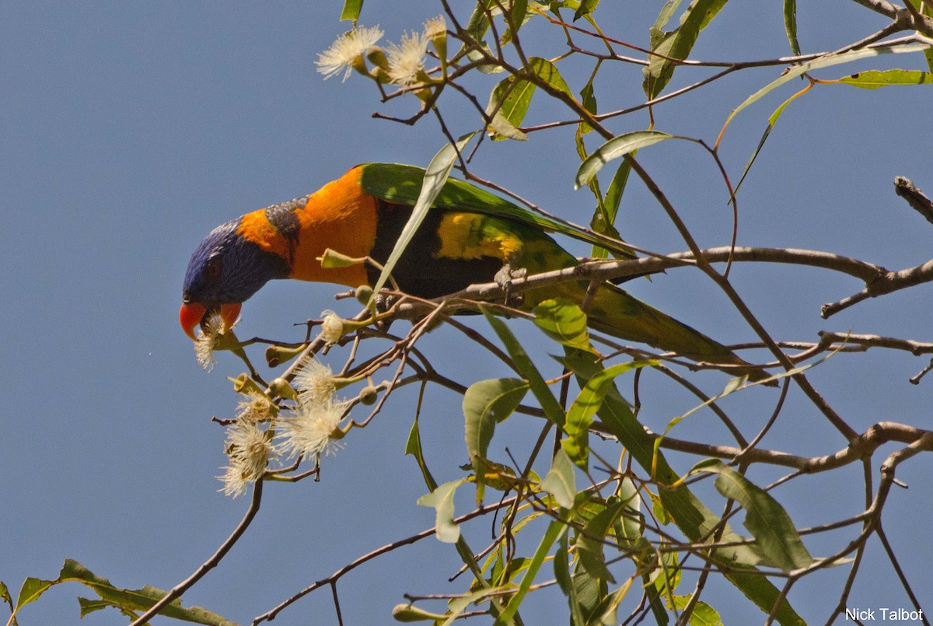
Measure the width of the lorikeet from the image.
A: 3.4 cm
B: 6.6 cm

B

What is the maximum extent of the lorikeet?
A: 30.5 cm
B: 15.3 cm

A

